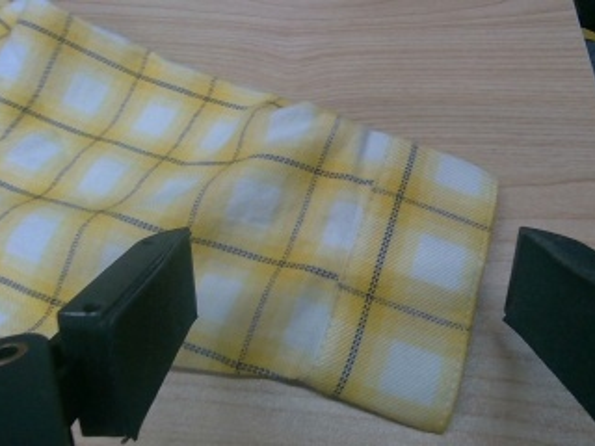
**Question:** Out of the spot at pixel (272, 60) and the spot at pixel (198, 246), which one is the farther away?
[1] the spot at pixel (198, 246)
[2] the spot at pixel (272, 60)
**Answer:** [2]

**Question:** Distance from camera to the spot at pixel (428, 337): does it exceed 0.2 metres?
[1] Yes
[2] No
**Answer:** [2]

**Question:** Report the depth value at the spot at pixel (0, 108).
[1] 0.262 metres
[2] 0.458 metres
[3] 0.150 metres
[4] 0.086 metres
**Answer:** [3]

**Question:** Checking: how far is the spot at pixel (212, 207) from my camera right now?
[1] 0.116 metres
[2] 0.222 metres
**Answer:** [1]

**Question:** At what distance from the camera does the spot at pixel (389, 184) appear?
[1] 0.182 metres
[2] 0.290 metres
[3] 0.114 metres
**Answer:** [3]

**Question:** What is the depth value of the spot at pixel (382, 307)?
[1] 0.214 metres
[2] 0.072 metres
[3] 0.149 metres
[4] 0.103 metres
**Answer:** [4]

